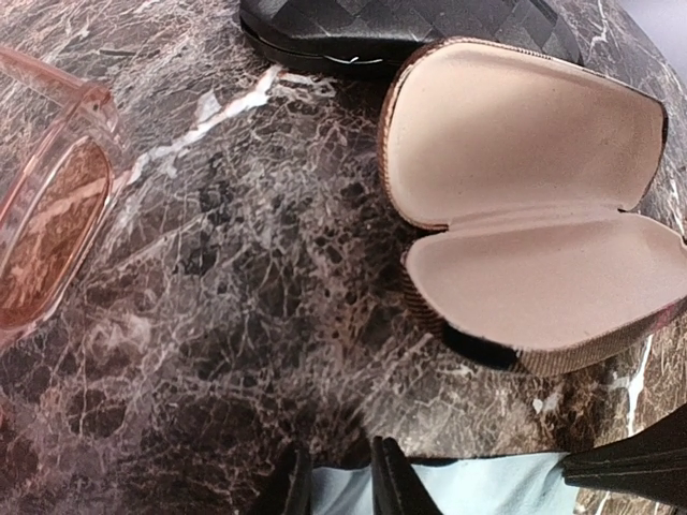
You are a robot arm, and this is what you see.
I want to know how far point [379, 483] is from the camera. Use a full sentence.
The distance between the lens and point [379, 483] is 7.6 cm.
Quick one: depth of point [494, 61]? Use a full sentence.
The photo places point [494, 61] at a depth of 8.6 cm.
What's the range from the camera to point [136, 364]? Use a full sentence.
The photo places point [136, 364] at a depth of 9.1 cm.
